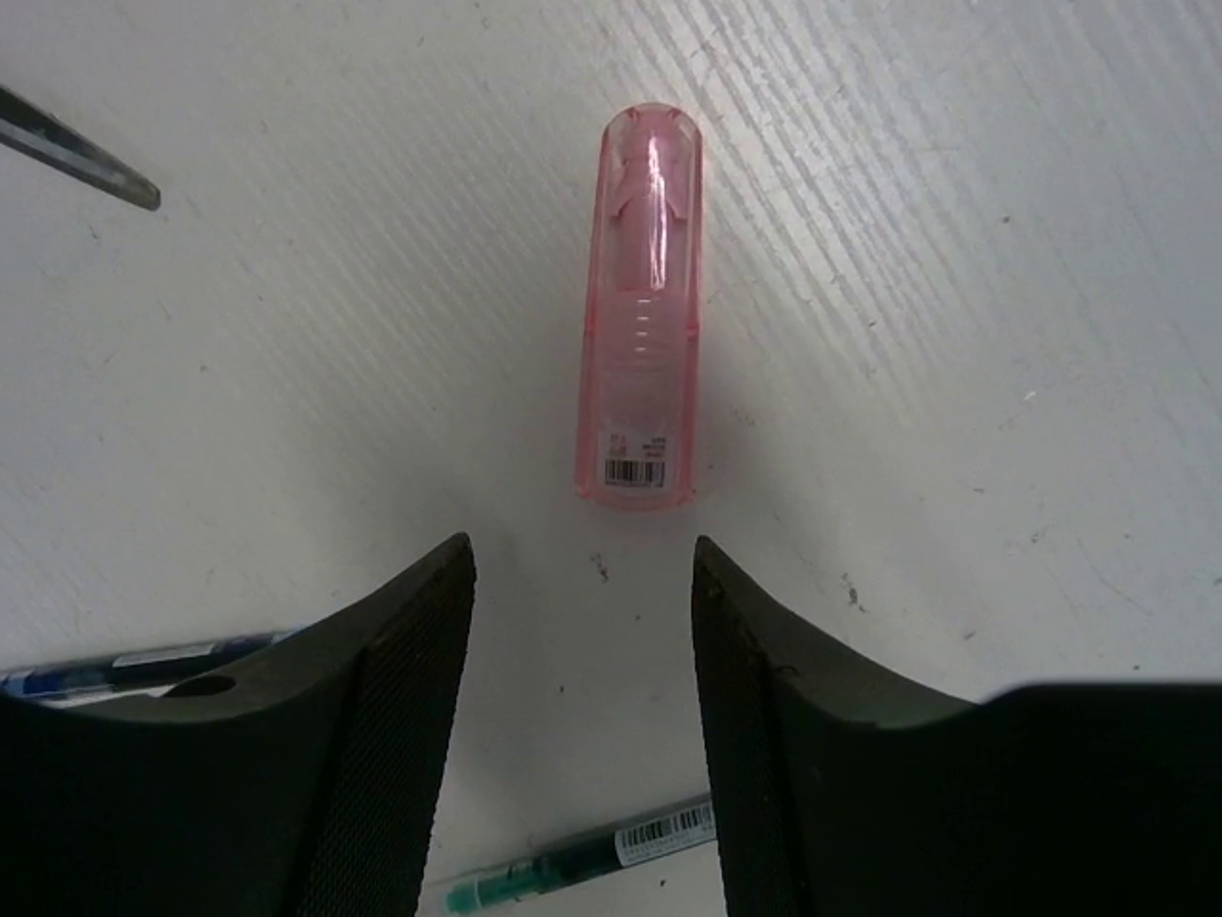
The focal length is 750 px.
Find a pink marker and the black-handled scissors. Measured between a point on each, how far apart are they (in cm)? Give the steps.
Pink marker: pixel (642, 300), depth ≈ 15.6 cm
Black-handled scissors: pixel (31, 132), depth ≈ 16.6 cm
Offset in the image plane ≈ 14.2 cm
Depth offset = 16.6 - 15.6 = 1.0 cm
Distance = √(offset in the image plane² + depth offset²) = √(14.2² + 1.0²) = 14.2 cm
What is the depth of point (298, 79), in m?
0.160
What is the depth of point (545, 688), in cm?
19.8
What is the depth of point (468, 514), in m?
0.186
